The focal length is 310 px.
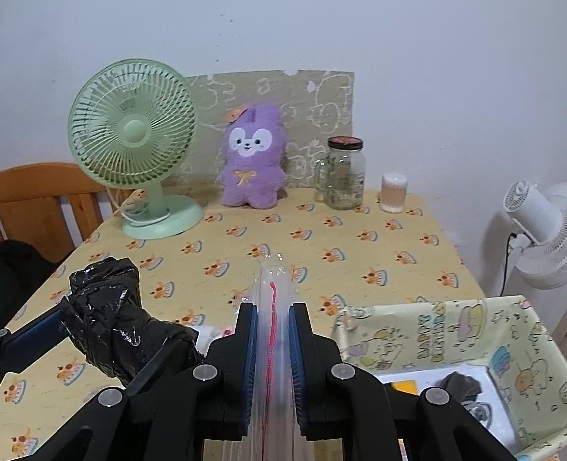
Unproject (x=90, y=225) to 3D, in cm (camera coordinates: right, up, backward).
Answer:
(-57.0, 1.7, -77.8)

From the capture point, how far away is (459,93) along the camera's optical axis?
59.1 cm

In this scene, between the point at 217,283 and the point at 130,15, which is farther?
the point at 130,15

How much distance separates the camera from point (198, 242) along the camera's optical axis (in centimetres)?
52.2

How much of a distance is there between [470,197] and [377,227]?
37.4cm

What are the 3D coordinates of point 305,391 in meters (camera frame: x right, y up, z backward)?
(0.006, -0.042, -0.072)

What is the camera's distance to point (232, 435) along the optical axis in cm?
6.3

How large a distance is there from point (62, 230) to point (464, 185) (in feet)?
3.943

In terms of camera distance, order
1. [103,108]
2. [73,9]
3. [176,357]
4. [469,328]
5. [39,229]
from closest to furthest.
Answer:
[176,357], [469,328], [103,108], [73,9], [39,229]

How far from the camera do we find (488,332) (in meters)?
0.236

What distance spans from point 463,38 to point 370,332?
706mm

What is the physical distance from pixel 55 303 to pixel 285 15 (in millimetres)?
701

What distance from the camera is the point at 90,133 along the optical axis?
38.5 cm

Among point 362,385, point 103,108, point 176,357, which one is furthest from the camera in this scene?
point 103,108

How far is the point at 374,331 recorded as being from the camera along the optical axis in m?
0.235

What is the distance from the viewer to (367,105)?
2.071 ft

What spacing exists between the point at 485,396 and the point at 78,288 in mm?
357

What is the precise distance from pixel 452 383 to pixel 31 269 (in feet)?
3.287

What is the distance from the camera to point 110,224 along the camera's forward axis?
59.1 cm

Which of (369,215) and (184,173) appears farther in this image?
(184,173)

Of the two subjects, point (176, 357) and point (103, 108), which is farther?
point (103, 108)

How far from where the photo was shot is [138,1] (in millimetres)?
514

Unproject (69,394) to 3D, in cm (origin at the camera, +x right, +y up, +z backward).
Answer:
(-23.3, -17.9, -23.7)
